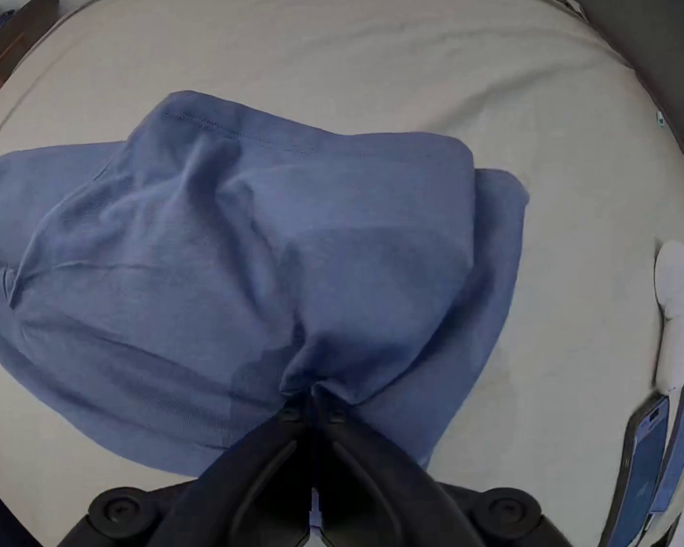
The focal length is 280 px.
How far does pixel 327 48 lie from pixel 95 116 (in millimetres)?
202

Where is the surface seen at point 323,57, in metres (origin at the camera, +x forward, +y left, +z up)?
(0.158, 0.009, 0.154)

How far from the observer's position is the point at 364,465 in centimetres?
6.4

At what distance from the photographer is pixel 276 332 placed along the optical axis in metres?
0.118

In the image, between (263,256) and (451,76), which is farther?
(451,76)

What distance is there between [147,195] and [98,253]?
4.9 centimetres

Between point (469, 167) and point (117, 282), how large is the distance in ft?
0.653

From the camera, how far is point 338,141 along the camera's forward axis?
0.437ft

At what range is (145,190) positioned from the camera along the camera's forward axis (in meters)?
0.123

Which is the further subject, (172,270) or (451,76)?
(451,76)

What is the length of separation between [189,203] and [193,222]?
0.010 metres

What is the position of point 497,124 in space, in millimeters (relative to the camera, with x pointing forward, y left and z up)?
(150, -106, 100)

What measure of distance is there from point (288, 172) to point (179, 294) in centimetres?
8.0

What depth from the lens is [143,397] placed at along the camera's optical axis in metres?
0.111

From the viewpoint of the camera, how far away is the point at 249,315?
0.387ft

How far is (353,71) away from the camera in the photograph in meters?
0.154

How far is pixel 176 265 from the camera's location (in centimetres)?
11.9

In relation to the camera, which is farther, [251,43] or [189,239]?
[251,43]

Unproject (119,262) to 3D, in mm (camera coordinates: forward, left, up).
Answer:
(121, 124, 8)

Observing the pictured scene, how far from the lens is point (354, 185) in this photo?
12.3 centimetres

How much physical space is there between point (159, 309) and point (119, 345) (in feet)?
0.126
